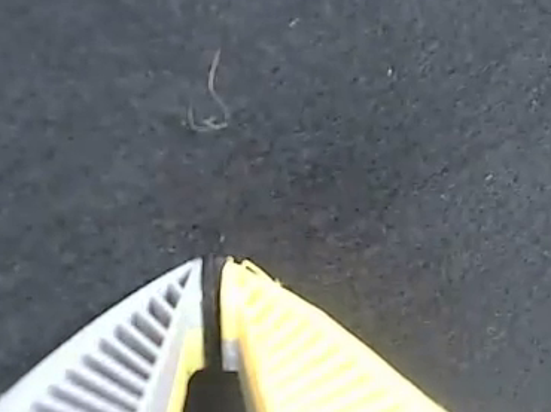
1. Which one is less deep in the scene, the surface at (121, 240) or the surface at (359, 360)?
From the camera's viewpoint, the closer of the surface at (121, 240) and the surface at (359, 360) is the surface at (359, 360).
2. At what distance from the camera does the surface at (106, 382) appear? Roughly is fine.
In this image, the depth of the surface at (106, 382) is roughly 9 centimeters.
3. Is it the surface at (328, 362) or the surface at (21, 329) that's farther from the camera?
Of the surface at (328, 362) and the surface at (21, 329), the one farther from the camera is the surface at (21, 329).
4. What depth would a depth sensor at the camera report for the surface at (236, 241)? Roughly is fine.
The range from the camera to the surface at (236, 241) is 14 centimeters.
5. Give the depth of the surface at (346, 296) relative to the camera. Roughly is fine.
Relative to the camera, the surface at (346, 296) sits at a depth of 15 centimeters.
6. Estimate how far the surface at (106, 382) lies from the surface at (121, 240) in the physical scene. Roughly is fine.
A string stretched from the surface at (121, 240) to the surface at (106, 382) would measure 4 centimeters.
